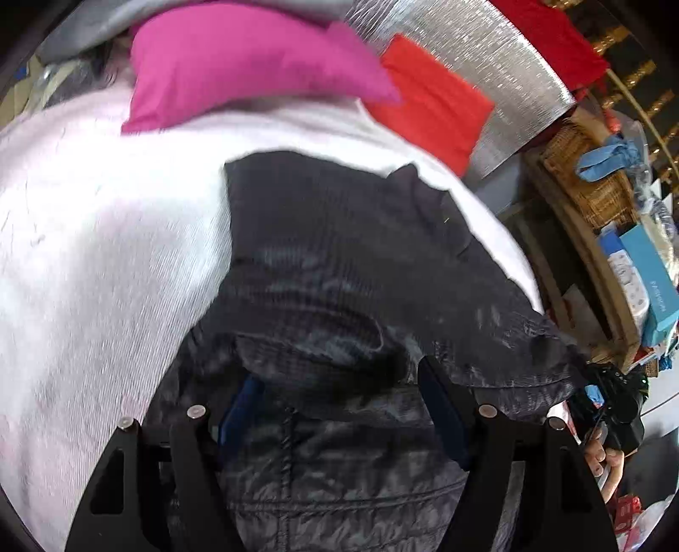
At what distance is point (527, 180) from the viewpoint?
822 millimetres

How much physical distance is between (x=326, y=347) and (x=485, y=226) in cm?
58.7

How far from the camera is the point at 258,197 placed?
0.567 ft

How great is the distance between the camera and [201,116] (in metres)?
0.229

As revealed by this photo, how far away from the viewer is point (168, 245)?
0.153 meters

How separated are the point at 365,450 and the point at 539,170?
102.1 centimetres

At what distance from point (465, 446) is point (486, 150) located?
3.427 feet

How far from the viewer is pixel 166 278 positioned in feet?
0.473

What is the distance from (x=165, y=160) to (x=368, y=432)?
0.280m

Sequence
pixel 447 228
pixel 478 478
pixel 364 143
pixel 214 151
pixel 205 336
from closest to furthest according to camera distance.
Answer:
pixel 478 478 → pixel 205 336 → pixel 214 151 → pixel 447 228 → pixel 364 143

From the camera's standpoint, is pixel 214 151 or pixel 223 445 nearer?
pixel 223 445

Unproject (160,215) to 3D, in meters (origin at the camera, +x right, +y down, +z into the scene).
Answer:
(-0.137, -0.059, 0.158)

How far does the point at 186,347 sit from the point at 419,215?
0.293 meters

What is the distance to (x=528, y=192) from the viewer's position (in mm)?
856

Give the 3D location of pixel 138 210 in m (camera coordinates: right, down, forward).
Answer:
(-0.154, -0.063, 0.148)

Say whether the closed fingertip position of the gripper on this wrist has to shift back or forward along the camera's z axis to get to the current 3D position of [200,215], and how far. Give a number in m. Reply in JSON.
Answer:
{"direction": "forward", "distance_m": 0.047}

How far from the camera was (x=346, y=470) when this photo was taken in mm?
131

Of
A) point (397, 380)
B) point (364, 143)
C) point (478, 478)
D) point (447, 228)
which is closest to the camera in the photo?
point (478, 478)

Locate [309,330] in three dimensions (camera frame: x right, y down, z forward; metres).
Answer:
(-0.014, 0.018, 0.120)

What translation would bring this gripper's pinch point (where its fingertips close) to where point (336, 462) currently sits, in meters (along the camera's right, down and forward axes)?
(-0.002, 0.066, 0.000)

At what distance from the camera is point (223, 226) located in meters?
0.185

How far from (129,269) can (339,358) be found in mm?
147

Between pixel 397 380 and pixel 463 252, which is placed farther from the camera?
pixel 463 252

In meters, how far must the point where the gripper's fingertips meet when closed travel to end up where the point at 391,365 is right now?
0.029

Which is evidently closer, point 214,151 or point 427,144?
point 214,151

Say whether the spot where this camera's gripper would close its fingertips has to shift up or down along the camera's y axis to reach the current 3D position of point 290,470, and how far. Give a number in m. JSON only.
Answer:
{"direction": "down", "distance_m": 0.063}

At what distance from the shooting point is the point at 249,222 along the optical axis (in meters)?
0.158
